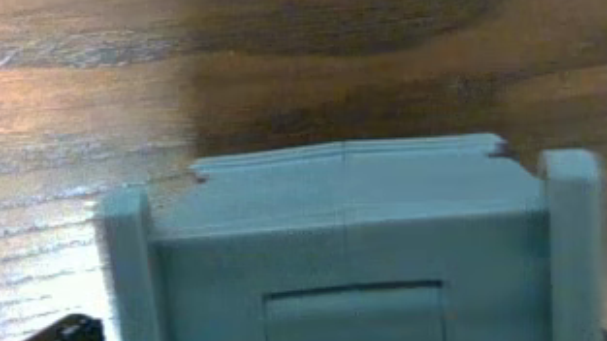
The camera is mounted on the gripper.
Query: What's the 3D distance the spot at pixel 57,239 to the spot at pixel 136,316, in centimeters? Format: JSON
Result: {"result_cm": 7}
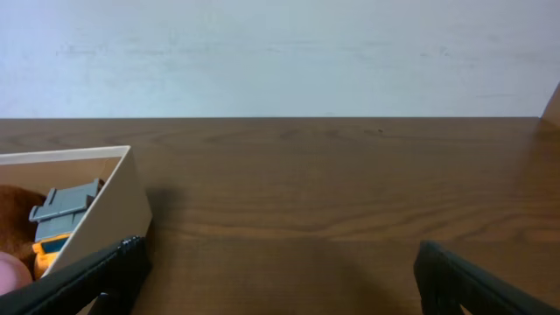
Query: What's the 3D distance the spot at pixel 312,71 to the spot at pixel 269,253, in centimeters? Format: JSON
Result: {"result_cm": 38}
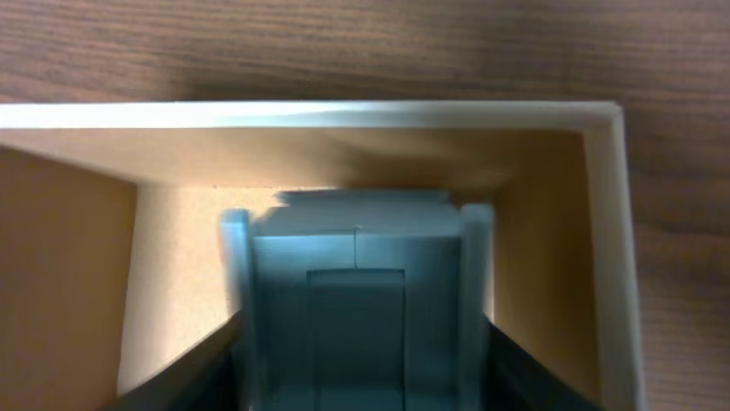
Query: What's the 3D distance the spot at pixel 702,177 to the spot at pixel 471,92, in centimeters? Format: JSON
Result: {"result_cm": 11}
